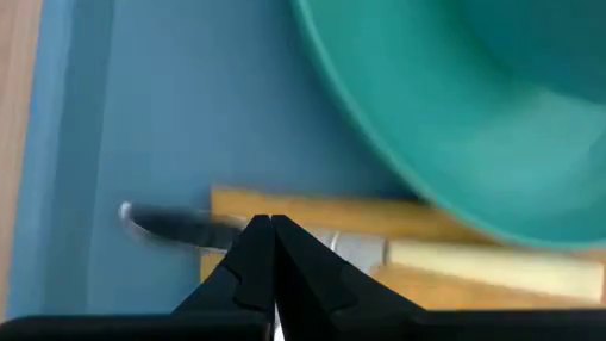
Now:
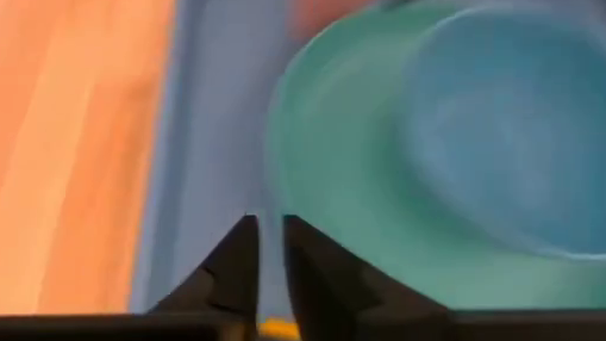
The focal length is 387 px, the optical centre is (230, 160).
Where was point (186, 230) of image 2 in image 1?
[121, 59]
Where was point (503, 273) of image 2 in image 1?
[535, 143]
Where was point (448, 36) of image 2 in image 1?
out of view
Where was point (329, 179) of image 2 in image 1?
out of view
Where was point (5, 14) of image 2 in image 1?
out of view
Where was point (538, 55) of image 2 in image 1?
out of view
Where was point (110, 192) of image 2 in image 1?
out of view
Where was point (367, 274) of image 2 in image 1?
on the gripper
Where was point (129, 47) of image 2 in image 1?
out of view
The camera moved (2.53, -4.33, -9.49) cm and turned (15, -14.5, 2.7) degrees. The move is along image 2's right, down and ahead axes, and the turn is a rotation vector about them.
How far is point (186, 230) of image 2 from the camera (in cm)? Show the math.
Match in image 1: (121, 59)
Lens distortion: small
Without the rotation = (121, 59) rotated by (-15, 14.5, -2.7) degrees = (222, 167)
Parallax in y = 167 - 230 = -63 px
Pixels from centre = 167 - 160 = 7 px
Depth = (focal length * move down - pixels from centre * move ahead) / parallax = (387 * (-4.33) - 7 * (-9.49)) / (-63) = (-1675.71 - (-66.43)) / (-63) = -1609.28 / (-63) = 25.5 cm
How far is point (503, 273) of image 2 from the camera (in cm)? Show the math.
Match in image 1: (535, 143)
Lens distortion: small
Without the rotation = (535, 143) rotated by (-15, 14.5, -2.7) degrees = (750, 235)
Parallax in x = 750 - 503 = 247 px
Pixels from centre = 750 - 230 = 520 px
Depth = (focal length * move right - pixels from centre * move ahead) / parallax = (387 * 2.53 - 520 * (-9.49)) / 247 = (979.11 - (-4934.8)) / 247 = 5913.91 / 247 = 23.9 cm
